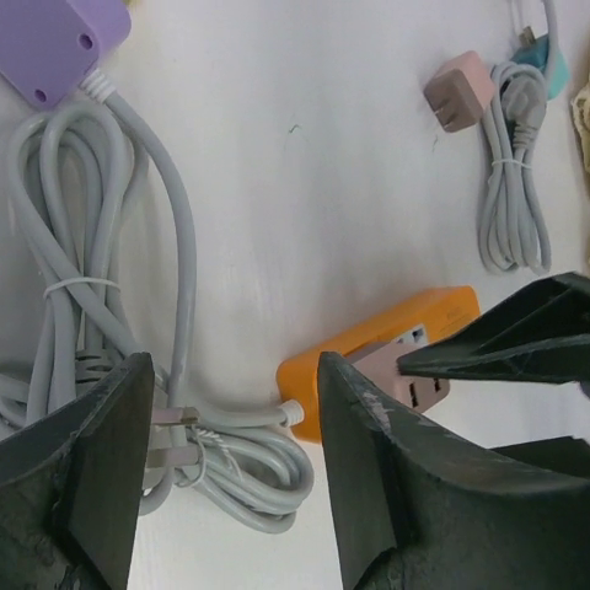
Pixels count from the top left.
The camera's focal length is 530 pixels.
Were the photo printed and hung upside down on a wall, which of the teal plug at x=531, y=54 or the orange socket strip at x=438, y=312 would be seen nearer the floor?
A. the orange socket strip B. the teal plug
B
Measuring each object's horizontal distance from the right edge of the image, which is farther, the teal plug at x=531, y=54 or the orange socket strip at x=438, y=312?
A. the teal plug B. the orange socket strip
B
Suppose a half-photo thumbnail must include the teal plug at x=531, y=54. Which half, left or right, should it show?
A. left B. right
B
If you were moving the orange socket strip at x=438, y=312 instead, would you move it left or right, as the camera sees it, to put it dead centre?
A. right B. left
B
